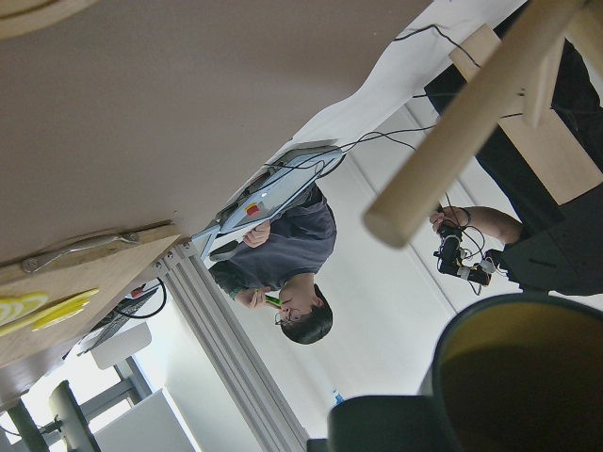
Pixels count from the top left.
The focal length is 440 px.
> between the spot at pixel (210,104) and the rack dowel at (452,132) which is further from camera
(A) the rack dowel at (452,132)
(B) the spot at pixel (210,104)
(B) the spot at pixel (210,104)
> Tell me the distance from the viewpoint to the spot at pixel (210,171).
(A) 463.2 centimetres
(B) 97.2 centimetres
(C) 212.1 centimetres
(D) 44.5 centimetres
(D) 44.5 centimetres
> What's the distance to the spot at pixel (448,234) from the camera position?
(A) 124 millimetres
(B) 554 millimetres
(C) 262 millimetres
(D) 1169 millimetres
(D) 1169 millimetres
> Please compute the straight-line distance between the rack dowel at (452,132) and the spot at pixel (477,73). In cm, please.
1.8 centimetres
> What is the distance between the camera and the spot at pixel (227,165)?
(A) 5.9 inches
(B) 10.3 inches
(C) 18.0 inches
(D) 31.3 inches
(C) 18.0 inches
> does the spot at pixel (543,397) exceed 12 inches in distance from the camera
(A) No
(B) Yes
(A) No
